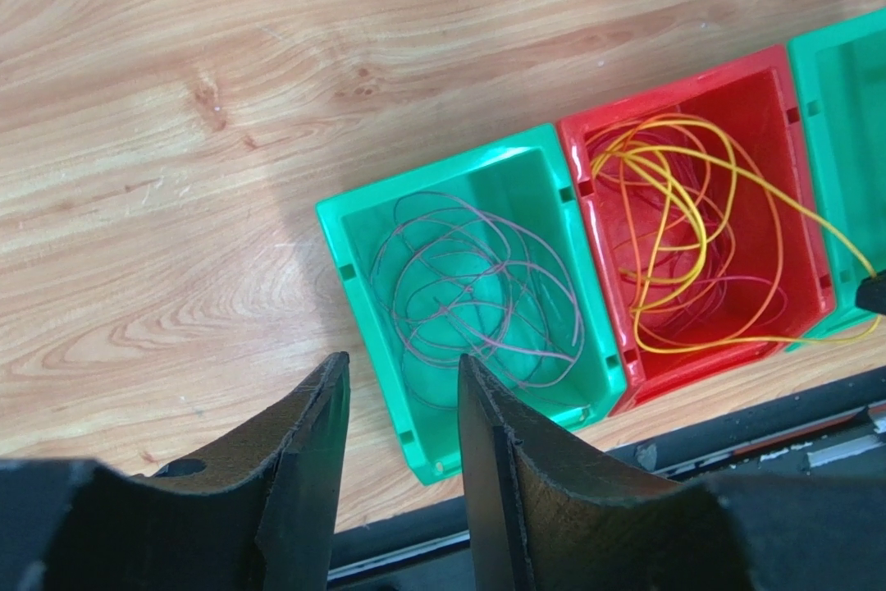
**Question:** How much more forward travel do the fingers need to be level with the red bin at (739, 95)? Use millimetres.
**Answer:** 186 mm

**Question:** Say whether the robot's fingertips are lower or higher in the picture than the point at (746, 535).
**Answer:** higher

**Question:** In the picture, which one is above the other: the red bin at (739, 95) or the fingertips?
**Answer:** the red bin at (739, 95)

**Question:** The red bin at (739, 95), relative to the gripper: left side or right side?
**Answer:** right

